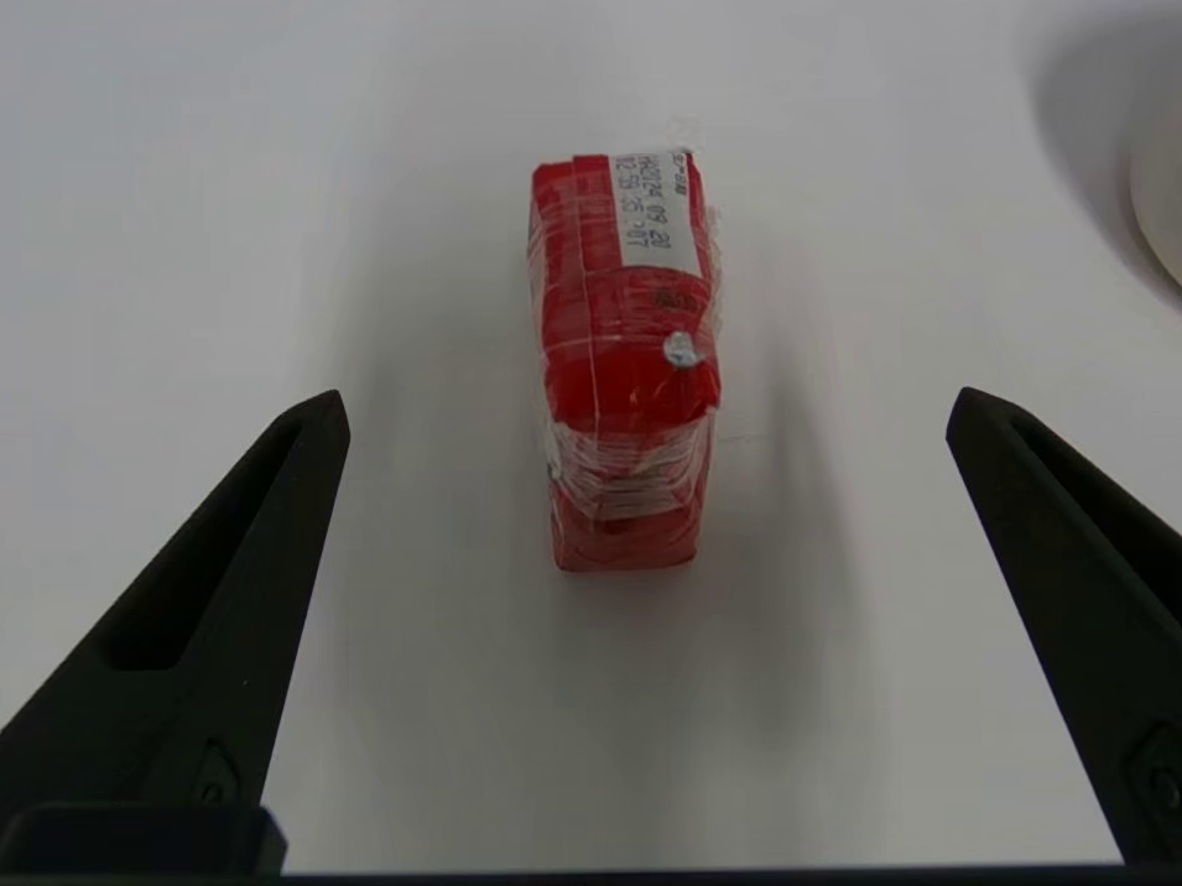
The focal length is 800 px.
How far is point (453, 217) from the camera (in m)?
0.235
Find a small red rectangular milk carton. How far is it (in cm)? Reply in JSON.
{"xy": [621, 259], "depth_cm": 11.9}
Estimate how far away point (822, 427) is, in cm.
20.4
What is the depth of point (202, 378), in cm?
21.3
